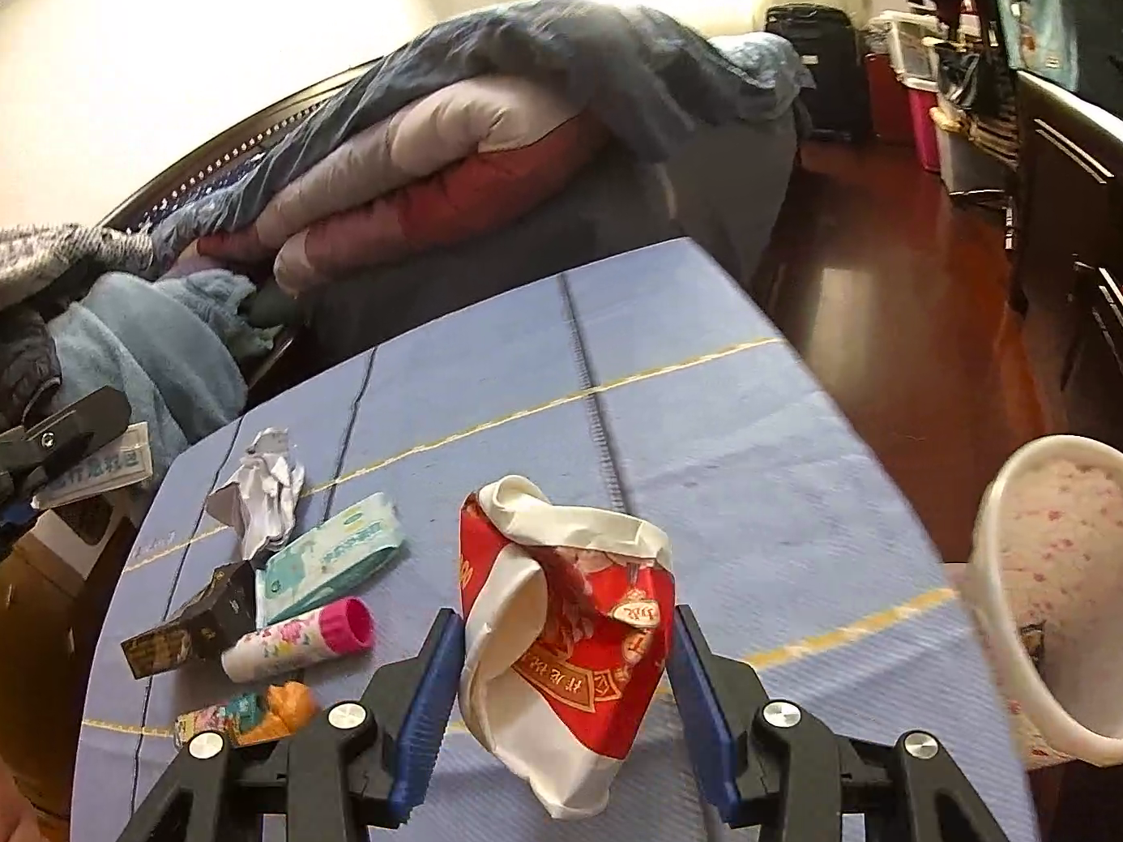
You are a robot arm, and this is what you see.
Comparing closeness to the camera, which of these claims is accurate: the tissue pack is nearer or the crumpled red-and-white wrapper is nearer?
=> the crumpled red-and-white wrapper is nearer
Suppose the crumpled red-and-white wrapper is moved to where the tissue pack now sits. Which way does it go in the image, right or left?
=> left
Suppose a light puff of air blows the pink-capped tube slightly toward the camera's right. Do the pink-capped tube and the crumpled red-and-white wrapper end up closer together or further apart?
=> closer together
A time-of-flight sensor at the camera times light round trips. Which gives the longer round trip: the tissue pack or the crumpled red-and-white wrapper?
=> the tissue pack
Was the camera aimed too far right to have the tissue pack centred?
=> yes
